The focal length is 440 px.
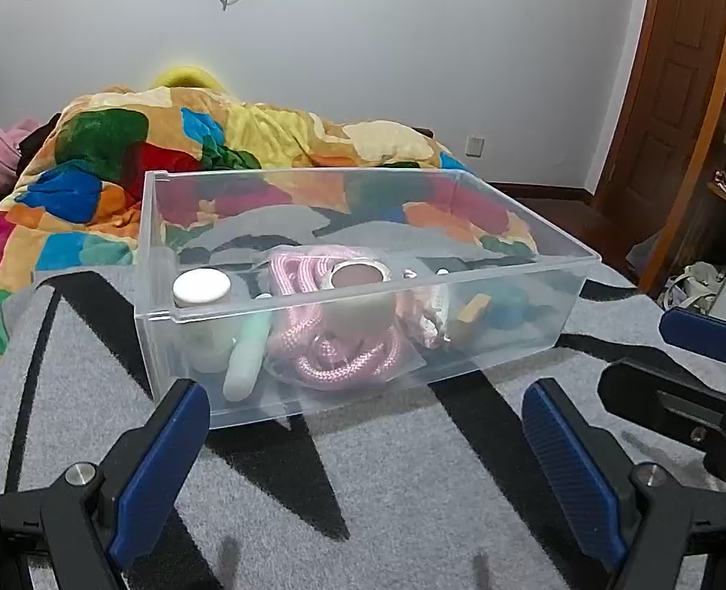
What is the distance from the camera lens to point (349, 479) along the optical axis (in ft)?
0.600

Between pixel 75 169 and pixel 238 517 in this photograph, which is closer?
pixel 238 517

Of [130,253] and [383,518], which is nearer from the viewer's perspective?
[383,518]

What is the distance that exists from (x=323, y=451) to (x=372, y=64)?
5.687 feet

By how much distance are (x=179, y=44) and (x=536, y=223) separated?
157.1 centimetres

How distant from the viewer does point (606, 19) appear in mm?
1704

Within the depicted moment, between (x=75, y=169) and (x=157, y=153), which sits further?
(x=157, y=153)

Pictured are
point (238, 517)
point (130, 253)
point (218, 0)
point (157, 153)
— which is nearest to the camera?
point (238, 517)

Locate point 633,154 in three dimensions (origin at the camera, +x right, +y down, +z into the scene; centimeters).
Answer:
(146.6, -73.6, 194.5)

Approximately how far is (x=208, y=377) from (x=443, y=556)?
121mm

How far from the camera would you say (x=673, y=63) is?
155.5 cm

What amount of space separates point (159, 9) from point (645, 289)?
203.2 cm

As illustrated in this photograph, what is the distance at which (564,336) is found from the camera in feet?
0.961

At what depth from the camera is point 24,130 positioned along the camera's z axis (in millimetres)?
699

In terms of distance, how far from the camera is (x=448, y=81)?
1743 mm

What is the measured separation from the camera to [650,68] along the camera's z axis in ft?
5.607

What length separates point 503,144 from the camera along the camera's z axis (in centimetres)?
203.3

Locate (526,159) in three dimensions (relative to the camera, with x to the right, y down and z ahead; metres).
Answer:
(0.871, -0.709, 2.135)

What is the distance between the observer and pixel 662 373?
0.362 ft

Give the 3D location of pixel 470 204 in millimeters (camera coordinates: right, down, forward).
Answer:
(89, -74, 349)

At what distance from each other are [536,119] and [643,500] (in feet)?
7.547

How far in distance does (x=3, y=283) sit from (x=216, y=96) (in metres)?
0.606

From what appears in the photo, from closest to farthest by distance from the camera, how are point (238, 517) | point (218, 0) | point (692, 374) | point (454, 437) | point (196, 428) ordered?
point (196, 428) < point (238, 517) < point (454, 437) < point (692, 374) < point (218, 0)
